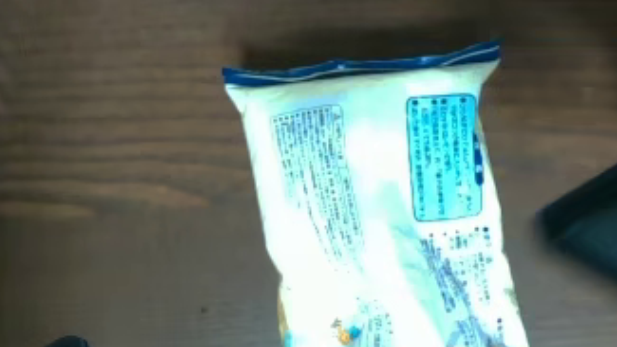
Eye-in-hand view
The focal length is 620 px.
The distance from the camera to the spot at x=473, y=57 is 28.8 cm.
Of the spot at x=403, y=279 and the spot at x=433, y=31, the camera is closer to the spot at x=403, y=279.
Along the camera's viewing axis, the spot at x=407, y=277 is 27.5 cm out.
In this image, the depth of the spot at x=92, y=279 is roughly 33.7 cm.
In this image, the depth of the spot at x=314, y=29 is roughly 33.2 cm.
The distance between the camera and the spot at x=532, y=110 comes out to 31.3 cm.
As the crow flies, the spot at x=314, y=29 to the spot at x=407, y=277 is 14.3 cm.
